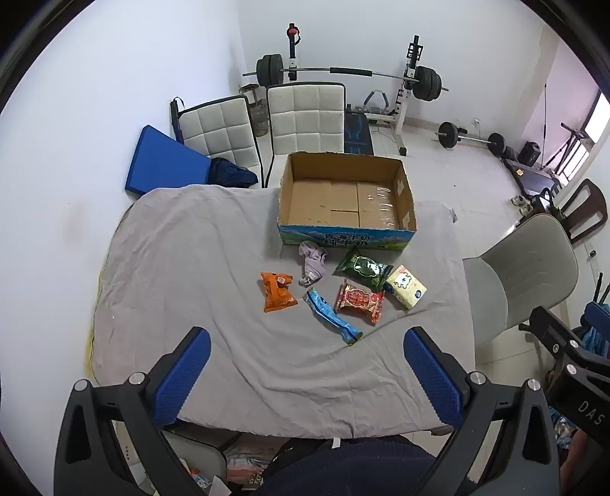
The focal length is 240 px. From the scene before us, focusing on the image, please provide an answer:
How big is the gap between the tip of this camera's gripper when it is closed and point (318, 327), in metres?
0.371

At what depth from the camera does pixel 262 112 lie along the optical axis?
166.8 cm

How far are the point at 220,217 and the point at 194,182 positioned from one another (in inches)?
18.04

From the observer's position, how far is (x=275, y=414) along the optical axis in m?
0.395

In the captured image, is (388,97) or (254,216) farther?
(388,97)

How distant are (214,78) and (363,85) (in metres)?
1.248

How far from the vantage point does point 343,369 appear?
1.440 ft

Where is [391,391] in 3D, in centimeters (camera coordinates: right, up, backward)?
(17.8, -28.2, -41.1)

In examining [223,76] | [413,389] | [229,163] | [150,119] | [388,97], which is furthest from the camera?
[388,97]

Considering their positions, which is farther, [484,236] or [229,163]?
[484,236]

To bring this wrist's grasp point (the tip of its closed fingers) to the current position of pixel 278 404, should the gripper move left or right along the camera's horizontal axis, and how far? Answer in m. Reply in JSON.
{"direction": "left", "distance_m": 0.058}

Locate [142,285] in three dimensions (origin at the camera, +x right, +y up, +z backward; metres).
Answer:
(-0.444, -0.075, -0.514)

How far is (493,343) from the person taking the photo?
38.97 inches

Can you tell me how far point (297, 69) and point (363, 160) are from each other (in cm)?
139.7

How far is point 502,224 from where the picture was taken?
1.438 meters

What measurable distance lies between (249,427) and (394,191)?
0.687 meters

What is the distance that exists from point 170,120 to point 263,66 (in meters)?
0.868

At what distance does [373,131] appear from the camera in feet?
6.281

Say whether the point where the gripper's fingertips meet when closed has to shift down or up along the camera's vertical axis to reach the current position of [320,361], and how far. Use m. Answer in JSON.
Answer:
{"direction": "down", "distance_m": 0.178}

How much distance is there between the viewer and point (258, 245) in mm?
570

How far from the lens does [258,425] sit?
382 mm

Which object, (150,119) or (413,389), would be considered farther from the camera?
(150,119)

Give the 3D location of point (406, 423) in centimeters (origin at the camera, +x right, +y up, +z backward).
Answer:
(21.4, -35.5, -37.3)

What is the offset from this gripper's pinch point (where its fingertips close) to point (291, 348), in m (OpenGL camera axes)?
(-0.032, -0.156, -0.332)

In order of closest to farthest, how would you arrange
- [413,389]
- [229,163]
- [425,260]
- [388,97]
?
[413,389] < [425,260] < [229,163] < [388,97]

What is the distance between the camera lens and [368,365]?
441 millimetres

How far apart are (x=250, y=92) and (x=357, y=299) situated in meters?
1.835
